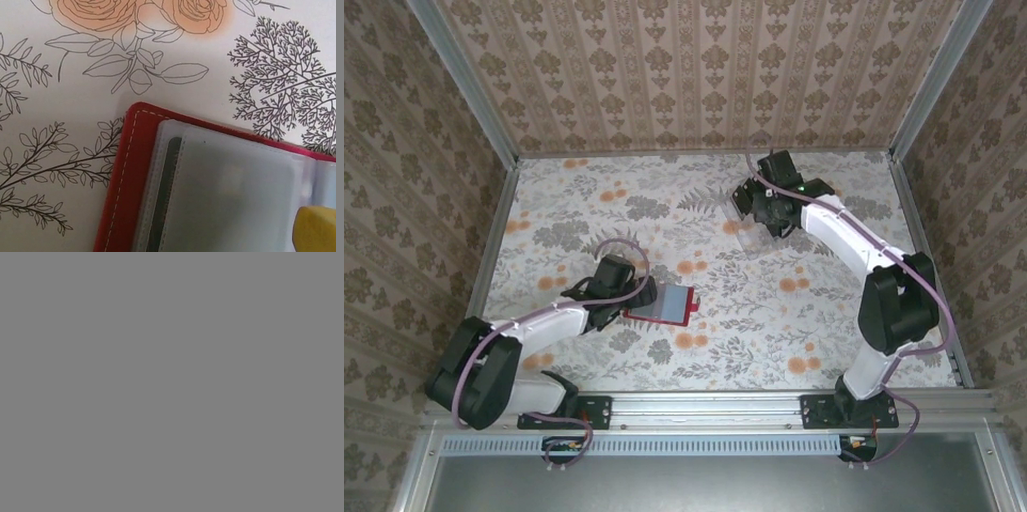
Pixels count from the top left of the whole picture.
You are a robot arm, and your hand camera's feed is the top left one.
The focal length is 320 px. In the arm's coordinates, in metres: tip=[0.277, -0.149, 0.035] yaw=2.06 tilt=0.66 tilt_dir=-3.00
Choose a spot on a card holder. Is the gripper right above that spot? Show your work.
Card holder: at (219, 213)
Where the gripper would land: (121, 211)
Offset right in the image ≈ 0.038 m
Offset up in the image ≈ -0.002 m
Image right, in the arm's axes = (cos(yaw), sin(yaw)) = (cos(2.06), sin(2.06)) = (-0.470, 0.883)
Image up, in the arm's axes = (-sin(yaw), cos(yaw)) = (-0.883, -0.470)
Move = offset right · image right + offset up · image up = 0.038 · (-0.470, 0.883) + (-0.002) · (-0.883, -0.470) = (-0.016, 0.034) m
New position = tip + move = (0.277, -0.149) + (-0.016, 0.034) = (0.261, -0.115) m
Distance to move = √((-0.016)² + 0.034²) = 0.038 m
Lined up (within 0.02 m)? 0.038 ≥ 0.02, so no
